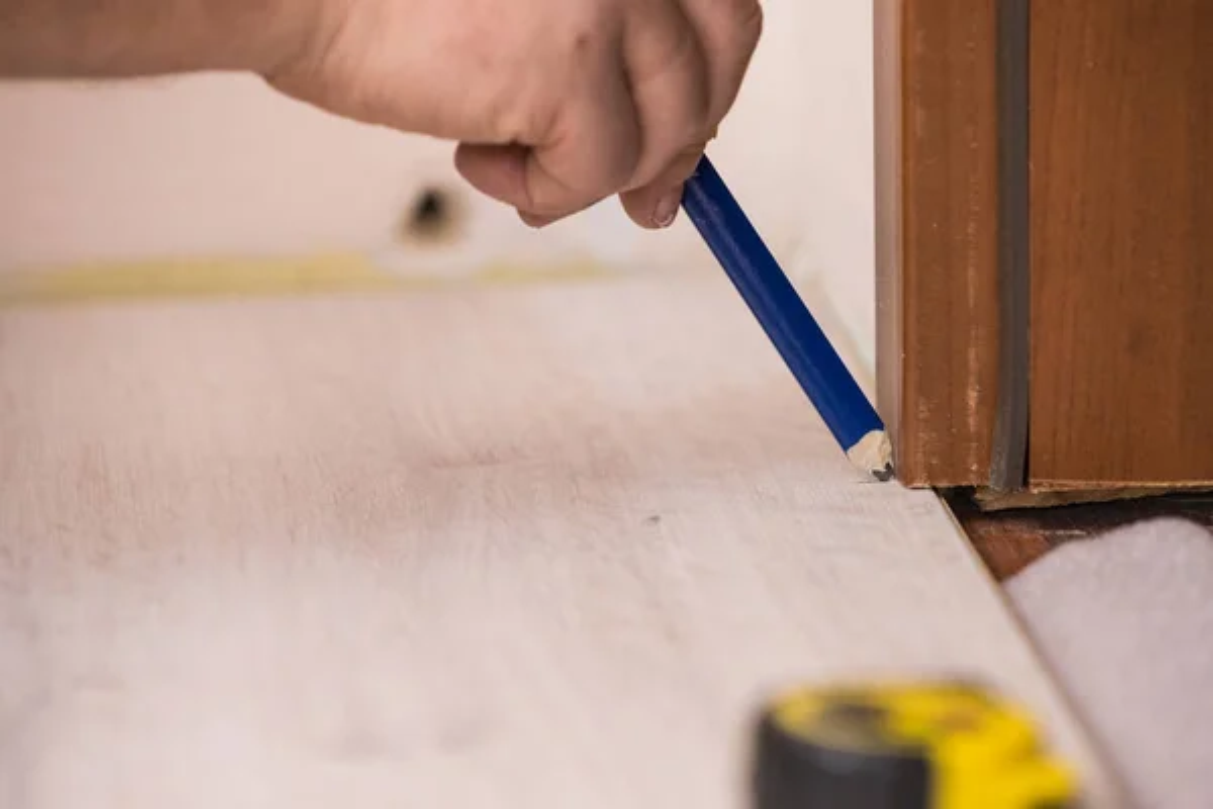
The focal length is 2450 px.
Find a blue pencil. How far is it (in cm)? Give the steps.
Pixel: (789, 322)
Edge pixels: (692, 176), (890, 476)
Span in the image = sqrt((890 - 692)^2 + (476 - 176)^2) = 359 px
Real span ≈ 9.5 cm
Depth = focal length * real span / span in the image = 2450 * 9.5 / 359 = 64.8 cm
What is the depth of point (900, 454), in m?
0.643
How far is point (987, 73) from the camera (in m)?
0.608
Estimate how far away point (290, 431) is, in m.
0.719
